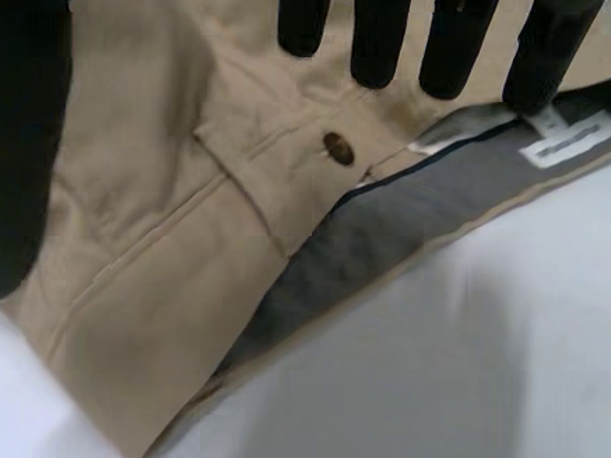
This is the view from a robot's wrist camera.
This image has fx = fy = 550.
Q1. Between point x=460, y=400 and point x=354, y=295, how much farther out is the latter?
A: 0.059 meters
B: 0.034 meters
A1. B

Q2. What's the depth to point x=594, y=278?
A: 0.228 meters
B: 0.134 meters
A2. A

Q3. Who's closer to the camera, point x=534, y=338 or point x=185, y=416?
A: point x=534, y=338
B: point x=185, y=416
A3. B

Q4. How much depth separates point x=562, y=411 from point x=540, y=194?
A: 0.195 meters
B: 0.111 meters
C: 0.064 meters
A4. B

